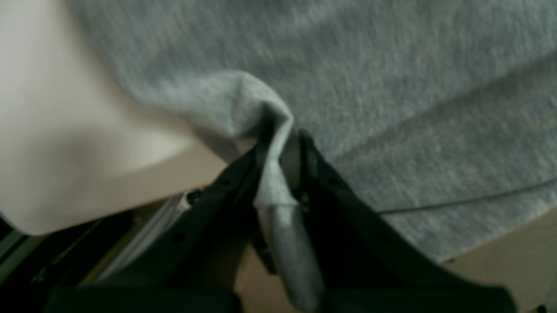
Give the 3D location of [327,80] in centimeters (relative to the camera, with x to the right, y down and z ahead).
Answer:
(2.5, -4.3, 13.0)

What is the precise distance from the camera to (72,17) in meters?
0.14

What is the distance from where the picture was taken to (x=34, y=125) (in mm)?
183

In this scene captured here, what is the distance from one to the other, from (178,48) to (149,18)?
0.02m

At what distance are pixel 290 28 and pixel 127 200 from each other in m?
0.20

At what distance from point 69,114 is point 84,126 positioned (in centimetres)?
1.3

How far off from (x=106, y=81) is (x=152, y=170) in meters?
0.07

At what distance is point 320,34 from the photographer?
0.404ft

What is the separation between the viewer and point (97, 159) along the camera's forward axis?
193 millimetres

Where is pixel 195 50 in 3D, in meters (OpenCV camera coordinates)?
(-0.048, -0.060, 0.129)

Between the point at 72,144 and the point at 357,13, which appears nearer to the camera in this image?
the point at 357,13

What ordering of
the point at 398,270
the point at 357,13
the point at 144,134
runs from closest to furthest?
1. the point at 398,270
2. the point at 357,13
3. the point at 144,134

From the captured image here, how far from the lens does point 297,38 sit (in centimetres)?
12.3

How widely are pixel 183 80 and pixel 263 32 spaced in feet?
0.17

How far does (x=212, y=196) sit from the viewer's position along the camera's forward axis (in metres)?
0.08

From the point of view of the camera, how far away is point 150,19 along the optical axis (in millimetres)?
129

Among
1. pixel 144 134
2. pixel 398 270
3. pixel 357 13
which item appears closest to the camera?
pixel 398 270

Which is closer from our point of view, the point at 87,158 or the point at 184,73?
the point at 184,73

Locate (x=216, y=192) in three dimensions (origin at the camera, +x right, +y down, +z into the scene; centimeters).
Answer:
(-2.3, 1.2, 8.1)

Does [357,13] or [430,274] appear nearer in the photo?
[430,274]

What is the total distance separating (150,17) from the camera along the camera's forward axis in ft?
0.43

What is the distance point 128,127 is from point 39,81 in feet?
0.23

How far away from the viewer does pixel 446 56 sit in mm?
125
